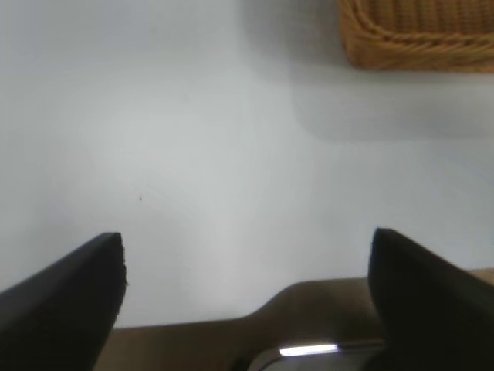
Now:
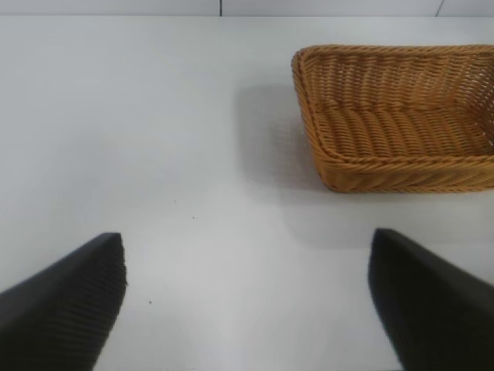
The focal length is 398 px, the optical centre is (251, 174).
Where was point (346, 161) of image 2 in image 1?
[386, 39]
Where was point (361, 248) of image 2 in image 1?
[382, 139]
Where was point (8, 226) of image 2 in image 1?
out of view
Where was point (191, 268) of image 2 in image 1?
[187, 159]
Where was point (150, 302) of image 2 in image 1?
[142, 197]
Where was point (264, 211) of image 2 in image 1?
[272, 91]
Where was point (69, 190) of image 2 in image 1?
[31, 55]
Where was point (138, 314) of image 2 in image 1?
[130, 209]
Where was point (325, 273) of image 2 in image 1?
[338, 168]
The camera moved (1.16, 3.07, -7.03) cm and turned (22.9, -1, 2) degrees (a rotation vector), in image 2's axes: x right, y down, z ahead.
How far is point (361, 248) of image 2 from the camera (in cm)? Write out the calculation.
Same point in image 1: (382, 139)
Lens distortion: small
With the camera's turn undone = (382, 139) rotated by (-22.9, 1, -2) degrees = (397, 298)
Disparity in y = 298 − 248 = 50 px
Pixels from centre = 298 − 174 = 124 px
Depth = (focal length × move down − pixels from centre × move ahead) / disparity = (398 × 3.07 − 124 × (-7.03)) / 50 = (1221.86 − (-871.72)) / 50 = 2093.58 / 50 = 41.9 cm
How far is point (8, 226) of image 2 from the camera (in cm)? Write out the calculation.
Same point in image 1: out of view, so can't triangulate
Depth ≈ 39.9 cm
